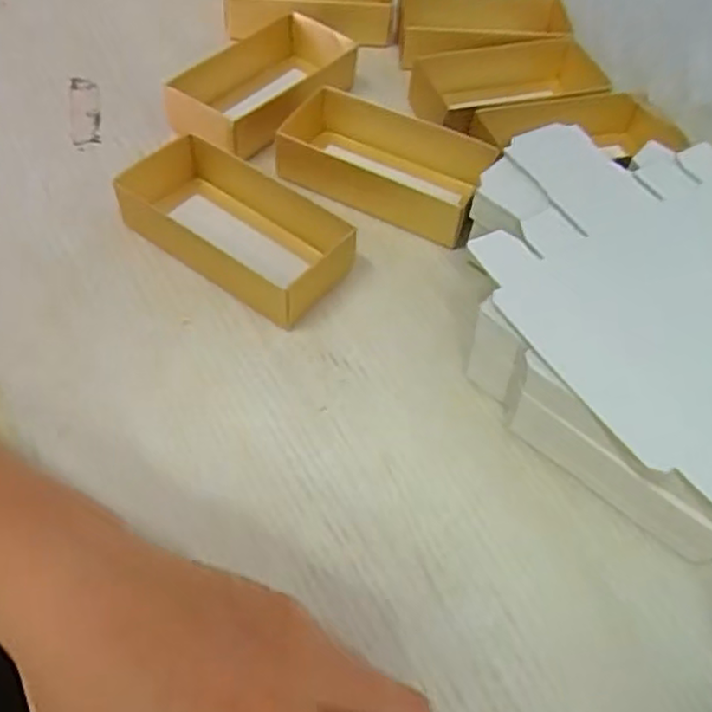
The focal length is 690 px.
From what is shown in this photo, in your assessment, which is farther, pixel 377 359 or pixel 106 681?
pixel 377 359

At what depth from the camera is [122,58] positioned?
1.551 ft

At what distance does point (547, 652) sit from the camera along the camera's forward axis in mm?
260

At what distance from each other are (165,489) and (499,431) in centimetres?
14.7

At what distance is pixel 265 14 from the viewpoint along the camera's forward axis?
0.48m

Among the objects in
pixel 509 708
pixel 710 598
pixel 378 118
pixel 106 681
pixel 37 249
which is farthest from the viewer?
pixel 378 118

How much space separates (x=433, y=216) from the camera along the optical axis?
1.217 ft

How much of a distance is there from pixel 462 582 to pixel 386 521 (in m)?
0.04

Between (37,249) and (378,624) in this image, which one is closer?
(378,624)

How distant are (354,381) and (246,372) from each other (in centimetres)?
5.1

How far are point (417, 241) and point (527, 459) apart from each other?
140mm

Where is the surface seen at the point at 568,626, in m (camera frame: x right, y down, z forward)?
(0.082, 0.104, 0.267)

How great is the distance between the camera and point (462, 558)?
0.917 ft

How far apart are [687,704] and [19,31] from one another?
1.802ft

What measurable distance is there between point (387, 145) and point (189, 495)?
0.24m

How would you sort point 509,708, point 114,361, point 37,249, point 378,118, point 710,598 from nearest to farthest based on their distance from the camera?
point 509,708, point 710,598, point 114,361, point 37,249, point 378,118

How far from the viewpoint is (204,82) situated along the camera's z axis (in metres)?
0.44

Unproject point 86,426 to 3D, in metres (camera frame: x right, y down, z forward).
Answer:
(-0.116, 0.030, 0.299)

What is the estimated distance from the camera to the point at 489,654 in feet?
0.85

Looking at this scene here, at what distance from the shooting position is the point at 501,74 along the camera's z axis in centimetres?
46.4

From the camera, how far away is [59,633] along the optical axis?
0.631 feet

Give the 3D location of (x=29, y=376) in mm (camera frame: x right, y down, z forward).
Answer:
(-147, 9, 313)
